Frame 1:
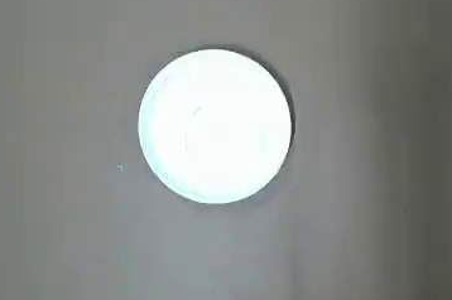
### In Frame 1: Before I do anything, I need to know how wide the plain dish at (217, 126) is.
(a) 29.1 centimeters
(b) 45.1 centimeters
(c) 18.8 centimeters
c

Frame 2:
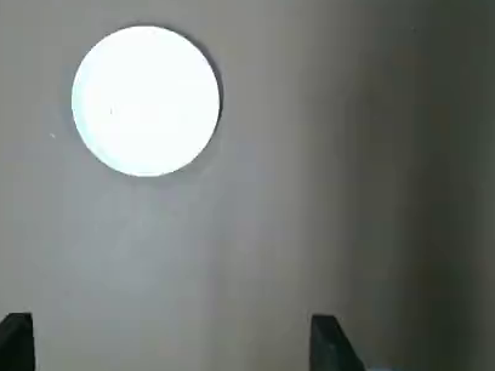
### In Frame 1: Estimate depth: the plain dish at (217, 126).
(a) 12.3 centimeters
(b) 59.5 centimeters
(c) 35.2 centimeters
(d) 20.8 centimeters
b

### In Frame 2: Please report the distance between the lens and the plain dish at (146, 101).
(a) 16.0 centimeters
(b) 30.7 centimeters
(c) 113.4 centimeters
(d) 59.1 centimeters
d

